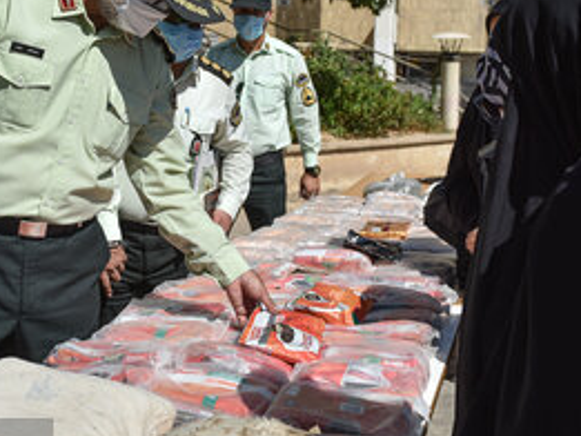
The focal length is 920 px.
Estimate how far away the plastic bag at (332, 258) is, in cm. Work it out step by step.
Edge pixels: (291, 261), (371, 261)
True size: about 36.2 cm
Apparent size = 371 - 291 = 80 px
Distance = focal length * true size / apparent size = 920 * 36.2 / 80 = 416.3 cm
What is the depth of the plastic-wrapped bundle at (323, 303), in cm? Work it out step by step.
Edge pixels: (297, 297), (360, 310)
True size: about 24.4 cm
Apparent size = sqrt((360 - 297)^2 + (310 - 297)^2) = 64 px
Distance = focal length * true size / apparent size = 920 * 24.4 / 64 = 350.8 cm
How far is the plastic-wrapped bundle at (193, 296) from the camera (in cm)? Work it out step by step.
Edge pixels: (142, 300), (232, 308)
True size: about 34.8 cm
Apparent size = sqrt((232 - 142)^2 + (308 - 300)^2) = 90 px
Distance = focal length * true size / apparent size = 920 * 34.8 / 90 = 355.7 cm
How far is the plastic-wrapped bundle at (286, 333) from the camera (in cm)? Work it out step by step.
Edge pixels: (248, 320), (321, 350)
True size: about 25.1 cm
Apparent size = sqrt((321 - 248)^2 + (350 - 320)^2) = 79 px
Distance = focal length * true size / apparent size = 920 * 25.1 / 79 = 292.3 cm
